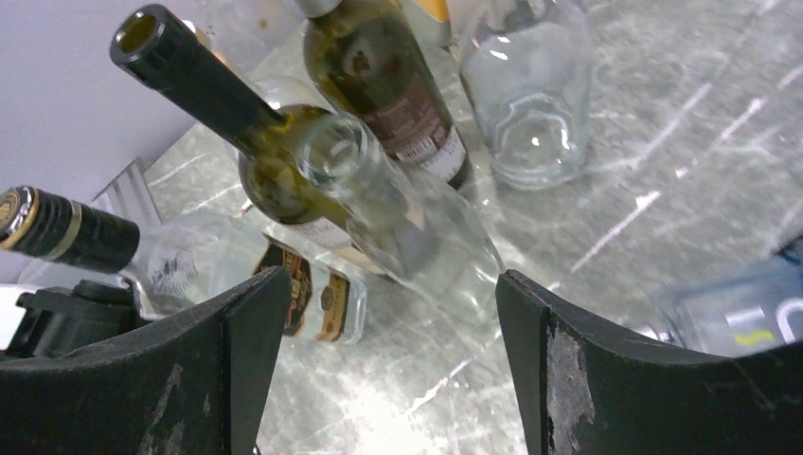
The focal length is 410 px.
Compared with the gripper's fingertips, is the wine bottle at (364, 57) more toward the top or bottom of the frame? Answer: top
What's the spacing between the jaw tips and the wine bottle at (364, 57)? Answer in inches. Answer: roughly 6.2 in
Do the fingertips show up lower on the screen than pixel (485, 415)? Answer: no
